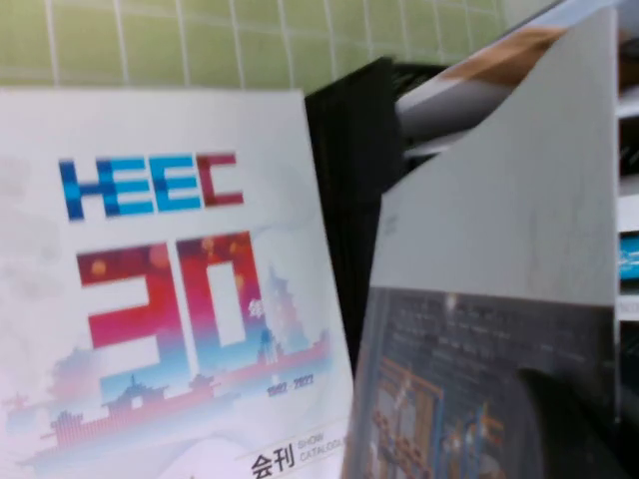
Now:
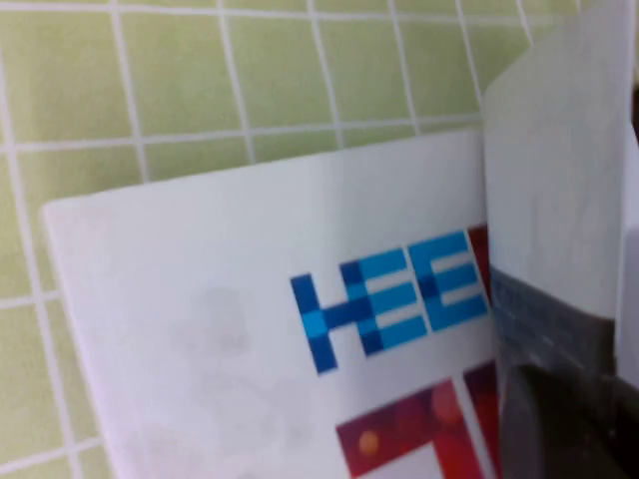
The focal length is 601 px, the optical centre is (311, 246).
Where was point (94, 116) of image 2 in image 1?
out of view
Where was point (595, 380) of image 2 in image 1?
on the gripper
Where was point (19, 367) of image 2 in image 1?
out of view
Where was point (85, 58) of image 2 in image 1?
out of view
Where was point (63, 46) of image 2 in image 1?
out of view
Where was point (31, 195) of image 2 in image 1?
out of view
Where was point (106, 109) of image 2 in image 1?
out of view
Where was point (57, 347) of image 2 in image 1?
out of view
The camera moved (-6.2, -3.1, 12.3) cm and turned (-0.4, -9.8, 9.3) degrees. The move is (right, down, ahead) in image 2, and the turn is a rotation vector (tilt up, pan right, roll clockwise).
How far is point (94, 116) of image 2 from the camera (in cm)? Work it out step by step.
Match in image 1: out of view, so can't triangulate
Depth by eye ≈ 21.5 cm
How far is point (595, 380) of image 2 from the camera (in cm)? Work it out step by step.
Match in image 1: it moves with the camera, so can't triangulate
Depth by eye ≈ 10.6 cm
